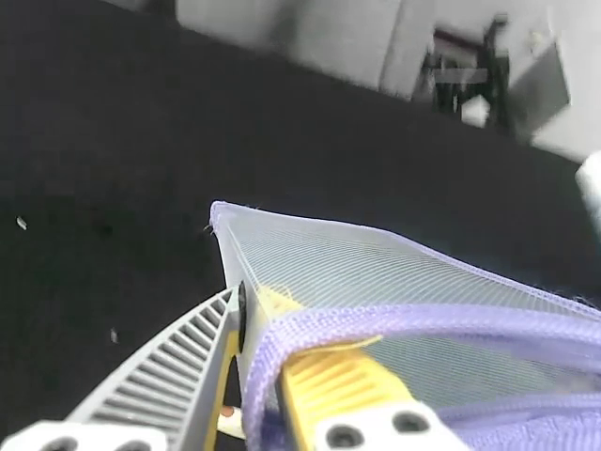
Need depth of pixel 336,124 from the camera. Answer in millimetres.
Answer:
approx. 445 millimetres
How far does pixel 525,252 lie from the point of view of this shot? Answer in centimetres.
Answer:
approx. 41.6 centimetres
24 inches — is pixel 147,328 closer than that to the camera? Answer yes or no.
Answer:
yes
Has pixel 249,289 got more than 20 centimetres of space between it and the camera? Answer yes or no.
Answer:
no
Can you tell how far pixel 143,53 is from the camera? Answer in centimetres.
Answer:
approx. 43.4 centimetres
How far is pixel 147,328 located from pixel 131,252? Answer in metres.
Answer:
approx. 0.062 metres
